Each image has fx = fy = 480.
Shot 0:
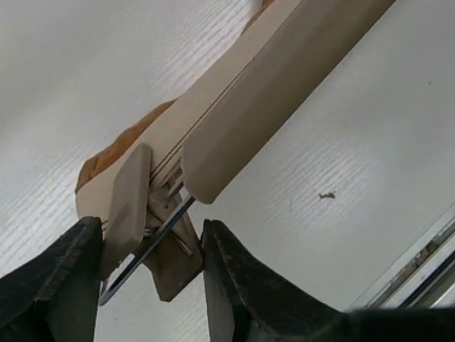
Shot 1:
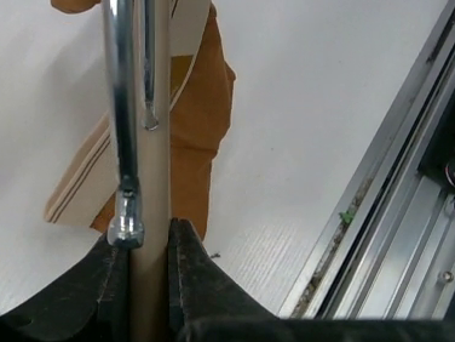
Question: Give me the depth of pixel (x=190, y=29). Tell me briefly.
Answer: Roughly 232 mm from the viewpoint.

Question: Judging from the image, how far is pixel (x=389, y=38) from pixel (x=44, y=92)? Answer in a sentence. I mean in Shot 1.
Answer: My estimate is 361 mm.

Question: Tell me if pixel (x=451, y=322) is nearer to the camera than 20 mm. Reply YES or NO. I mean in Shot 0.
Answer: NO.

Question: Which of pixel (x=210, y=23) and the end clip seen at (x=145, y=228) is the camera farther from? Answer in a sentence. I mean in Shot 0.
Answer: I'd go with pixel (x=210, y=23).

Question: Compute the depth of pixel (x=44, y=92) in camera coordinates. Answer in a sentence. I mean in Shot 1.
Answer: I'd estimate 404 mm.

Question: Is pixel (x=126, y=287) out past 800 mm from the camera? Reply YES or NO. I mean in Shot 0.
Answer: NO.

